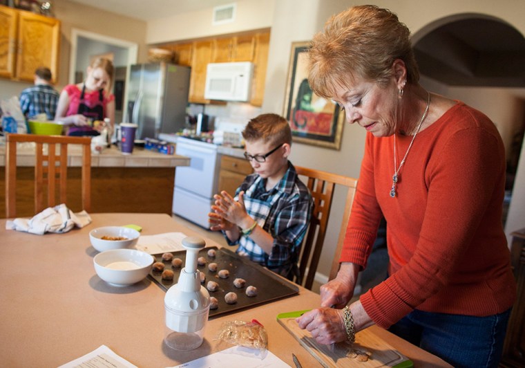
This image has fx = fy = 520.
Which has the larger distance to the camera, the black eyeglasses @ [261, 156] or the bowl of brown mixture @ [113, 238]?
A. the bowl of brown mixture
B. the black eyeglasses
Answer: B. the black eyeglasses
The white bowl @ [122, 266]: how long?
A. 0.29 m
B. 0.15 m
Answer: B. 0.15 m
Say how far the bowl of brown mixture @ [113, 238] is from the white bowl @ [122, 266].
A. 0.55 m
B. 0.32 m
C. 0.18 m
D. 0.95 m
Answer: C. 0.18 m
How far is the woman's necklace @ [408, 150] from where the picture was taken?
A. 2.35 m
B. 0.35 m
C. 1.24 m
D. 0.66 m
Answer: C. 1.24 m
how far apart the kitchen towel @ [50, 221] and the crinkled plastic wrap @ [244, 334]
A. 0.32 m
B. 0.76 m
C. 0.49 m
D. 0.21 m
Answer: B. 0.76 m
Sanity check: how long is the bowl of brown mixture @ [113, 238] really?
A. 0.14 m
B. 0.08 m
Answer: A. 0.14 m
